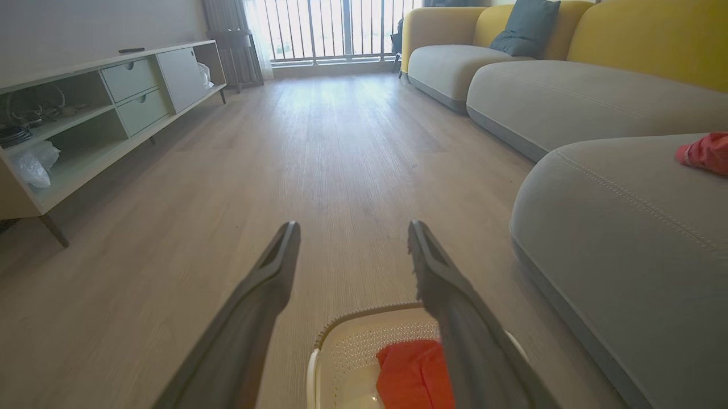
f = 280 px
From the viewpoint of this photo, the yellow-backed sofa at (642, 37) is 1163 mm away.
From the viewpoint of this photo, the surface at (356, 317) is 469 mm away.
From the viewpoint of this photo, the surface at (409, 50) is 2685 mm away.
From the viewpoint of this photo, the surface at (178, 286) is 741 mm away.
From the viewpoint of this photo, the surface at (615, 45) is 1289 mm away.
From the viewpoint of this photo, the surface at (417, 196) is 1063 mm away.
